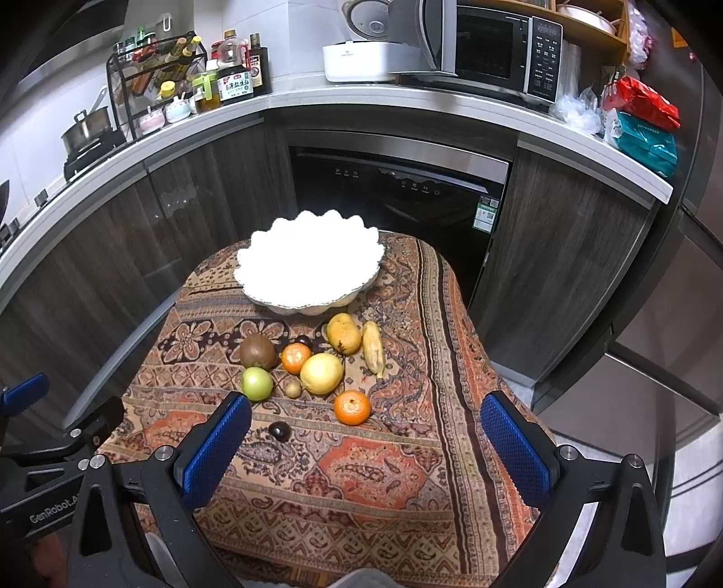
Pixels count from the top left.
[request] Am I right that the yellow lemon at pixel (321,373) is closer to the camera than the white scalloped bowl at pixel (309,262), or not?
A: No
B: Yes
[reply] B: Yes
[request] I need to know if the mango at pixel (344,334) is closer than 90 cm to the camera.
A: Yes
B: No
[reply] A: Yes
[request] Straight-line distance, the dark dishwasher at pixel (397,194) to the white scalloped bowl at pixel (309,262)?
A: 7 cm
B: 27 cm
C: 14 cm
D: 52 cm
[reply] B: 27 cm
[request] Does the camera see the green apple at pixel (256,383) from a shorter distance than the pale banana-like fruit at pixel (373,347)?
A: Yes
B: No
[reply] A: Yes
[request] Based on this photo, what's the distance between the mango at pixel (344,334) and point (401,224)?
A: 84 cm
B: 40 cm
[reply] B: 40 cm
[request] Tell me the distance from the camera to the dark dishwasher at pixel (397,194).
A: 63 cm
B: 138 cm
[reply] A: 63 cm
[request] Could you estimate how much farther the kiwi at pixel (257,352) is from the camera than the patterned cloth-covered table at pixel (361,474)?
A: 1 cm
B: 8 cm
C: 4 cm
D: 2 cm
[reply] B: 8 cm
